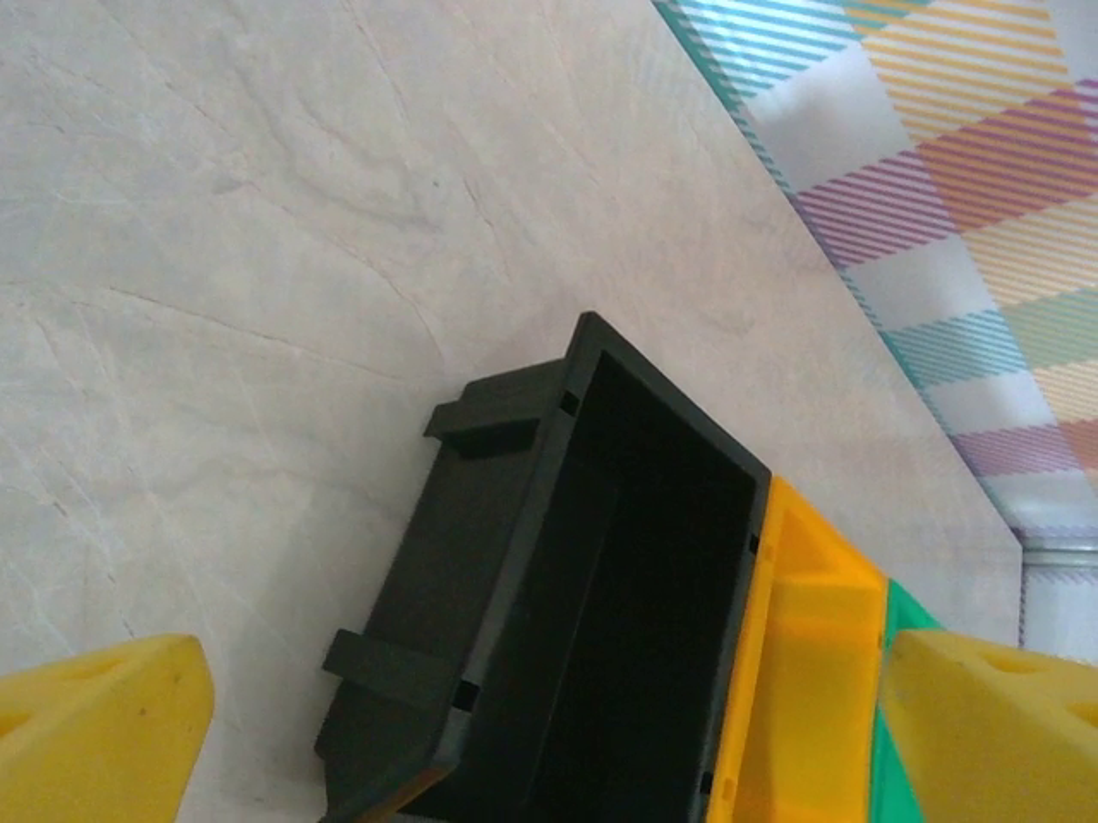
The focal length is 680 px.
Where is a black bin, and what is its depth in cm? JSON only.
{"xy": [536, 672], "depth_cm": 28.6}
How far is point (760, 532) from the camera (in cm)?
27.7
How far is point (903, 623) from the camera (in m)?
0.36
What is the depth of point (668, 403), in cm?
24.9
